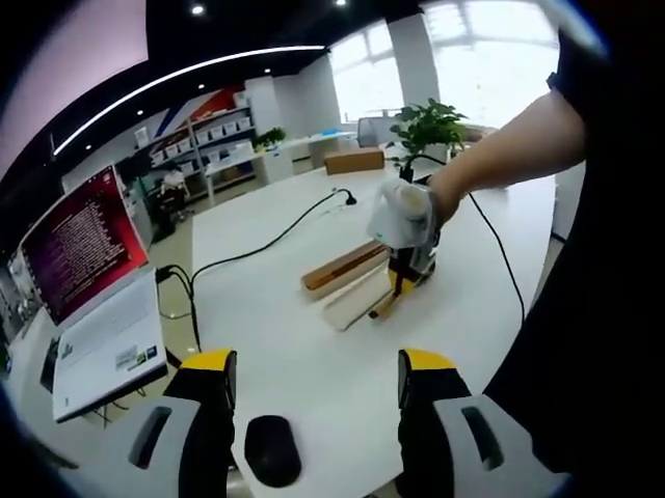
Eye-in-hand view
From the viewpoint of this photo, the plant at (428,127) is 0.877 meters away.
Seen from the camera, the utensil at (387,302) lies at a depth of 0.341 meters.
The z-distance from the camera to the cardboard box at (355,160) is 1.007 meters.
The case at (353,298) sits 0.375 meters from the camera.
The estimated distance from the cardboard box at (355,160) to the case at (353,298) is 0.829 meters.
